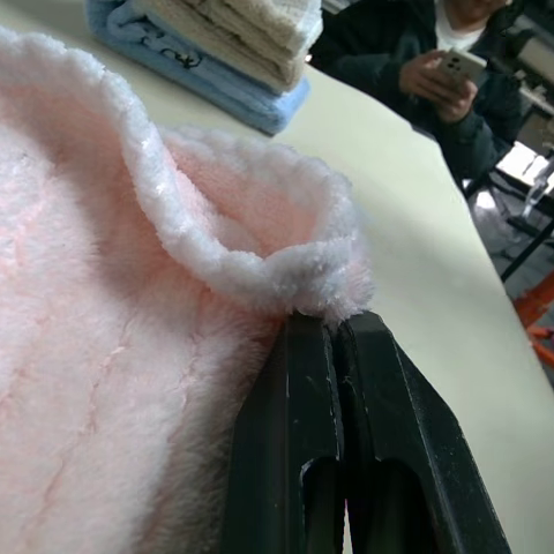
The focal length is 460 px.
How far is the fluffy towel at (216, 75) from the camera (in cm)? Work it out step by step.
True size ≈ 15.5 cm
Edges: (88, 19), (295, 110)
Apparent size = √((295 - 88)² + (110 - 19)²) = 226 px
Depth = focal length × true size / apparent size = 460 × 15.5 / 226 = 31.5 cm
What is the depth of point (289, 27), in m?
0.286
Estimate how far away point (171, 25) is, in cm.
29.5
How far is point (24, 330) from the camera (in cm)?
8.2
